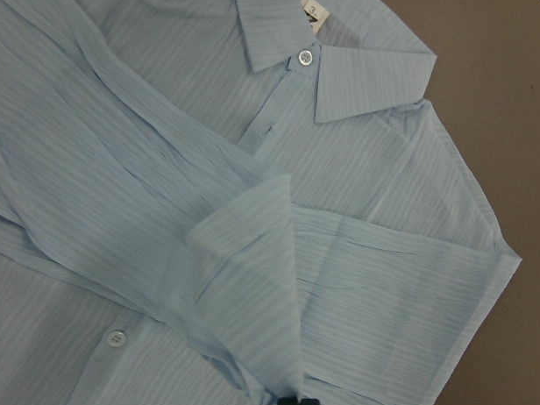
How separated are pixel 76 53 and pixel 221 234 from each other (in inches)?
5.75

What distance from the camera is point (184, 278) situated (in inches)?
10.49

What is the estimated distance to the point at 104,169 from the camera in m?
0.253

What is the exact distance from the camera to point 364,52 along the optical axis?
0.311m

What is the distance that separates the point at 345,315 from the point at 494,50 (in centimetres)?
26.6

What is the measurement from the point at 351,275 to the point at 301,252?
0.048 m

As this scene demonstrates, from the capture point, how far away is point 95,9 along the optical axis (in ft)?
0.823

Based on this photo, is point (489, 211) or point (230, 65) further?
point (489, 211)

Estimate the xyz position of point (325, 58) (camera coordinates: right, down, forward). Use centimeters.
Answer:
(4.1, -10.7, 30.2)

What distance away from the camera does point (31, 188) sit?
239 millimetres

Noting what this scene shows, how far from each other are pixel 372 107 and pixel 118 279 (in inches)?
8.72

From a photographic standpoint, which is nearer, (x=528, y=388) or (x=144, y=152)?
(x=144, y=152)

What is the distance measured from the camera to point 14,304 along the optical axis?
0.239 metres

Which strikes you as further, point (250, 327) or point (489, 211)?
point (489, 211)

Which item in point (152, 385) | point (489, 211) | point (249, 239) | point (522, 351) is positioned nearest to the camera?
point (249, 239)

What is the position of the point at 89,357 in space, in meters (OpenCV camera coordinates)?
(-0.113, 0.097, 0.254)

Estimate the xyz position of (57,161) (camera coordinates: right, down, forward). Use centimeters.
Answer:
(-12.7, -2.4, 24.4)

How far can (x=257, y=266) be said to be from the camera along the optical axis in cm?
19.6

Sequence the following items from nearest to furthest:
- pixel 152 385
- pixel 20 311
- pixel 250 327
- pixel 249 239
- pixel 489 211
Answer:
pixel 250 327, pixel 249 239, pixel 20 311, pixel 152 385, pixel 489 211

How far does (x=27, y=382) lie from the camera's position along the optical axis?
0.801ft

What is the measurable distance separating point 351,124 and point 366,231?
8.4 centimetres

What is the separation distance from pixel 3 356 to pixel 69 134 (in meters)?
0.137

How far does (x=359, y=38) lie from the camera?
308 mm
